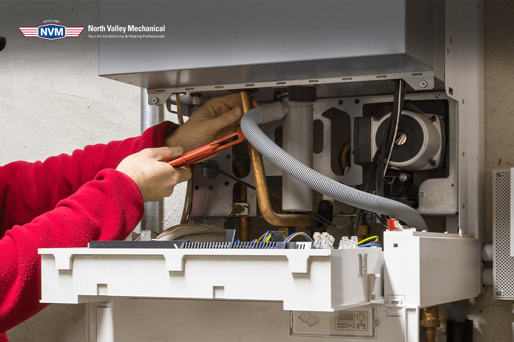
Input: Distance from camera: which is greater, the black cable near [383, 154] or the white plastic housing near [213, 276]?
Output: black cable
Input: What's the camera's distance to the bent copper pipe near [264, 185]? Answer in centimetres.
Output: 110.5
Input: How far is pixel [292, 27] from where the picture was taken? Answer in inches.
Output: 38.2
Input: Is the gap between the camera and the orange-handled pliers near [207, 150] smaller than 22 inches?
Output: no
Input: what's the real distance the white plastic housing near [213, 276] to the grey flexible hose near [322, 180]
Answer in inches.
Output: 8.1
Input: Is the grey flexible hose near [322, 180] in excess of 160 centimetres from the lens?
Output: no
